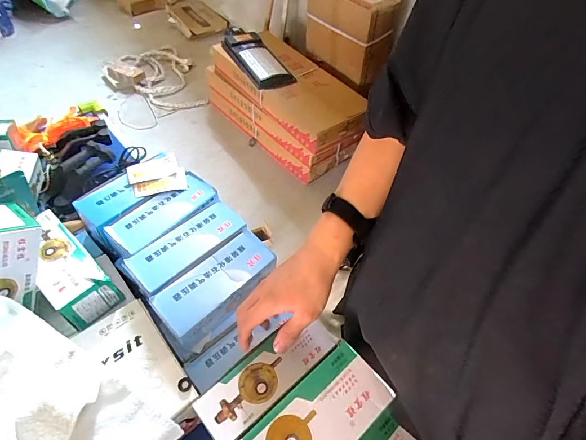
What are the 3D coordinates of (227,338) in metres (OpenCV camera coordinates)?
(-0.100, 0.180, 0.526)

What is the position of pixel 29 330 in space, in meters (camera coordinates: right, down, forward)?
(-0.307, 0.129, 0.403)

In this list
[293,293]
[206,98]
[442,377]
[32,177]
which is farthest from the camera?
[206,98]

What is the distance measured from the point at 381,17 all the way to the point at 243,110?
2.847ft

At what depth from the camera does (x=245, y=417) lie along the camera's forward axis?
39.7 centimetres

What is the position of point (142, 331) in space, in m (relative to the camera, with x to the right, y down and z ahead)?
(-0.212, 0.158, 0.487)

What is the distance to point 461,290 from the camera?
252 millimetres

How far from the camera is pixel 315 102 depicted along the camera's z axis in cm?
169.7

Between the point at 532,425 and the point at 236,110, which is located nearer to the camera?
the point at 532,425

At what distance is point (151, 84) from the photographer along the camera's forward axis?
224.3 centimetres

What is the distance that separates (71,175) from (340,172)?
150.3 cm

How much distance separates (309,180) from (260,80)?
57.2 cm

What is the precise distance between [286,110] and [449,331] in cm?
154.7

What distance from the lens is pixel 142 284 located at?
1.620 feet

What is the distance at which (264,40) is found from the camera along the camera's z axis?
2014 millimetres

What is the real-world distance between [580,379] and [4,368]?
424 mm

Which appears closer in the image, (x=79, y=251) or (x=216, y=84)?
(x=79, y=251)

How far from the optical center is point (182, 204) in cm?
59.5

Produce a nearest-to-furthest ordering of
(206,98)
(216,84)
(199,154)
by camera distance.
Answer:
(216,84)
(199,154)
(206,98)

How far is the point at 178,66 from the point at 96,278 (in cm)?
231.3

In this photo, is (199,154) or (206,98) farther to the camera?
(206,98)

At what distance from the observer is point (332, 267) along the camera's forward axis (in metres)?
0.399

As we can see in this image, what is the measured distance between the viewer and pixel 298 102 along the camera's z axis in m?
1.683
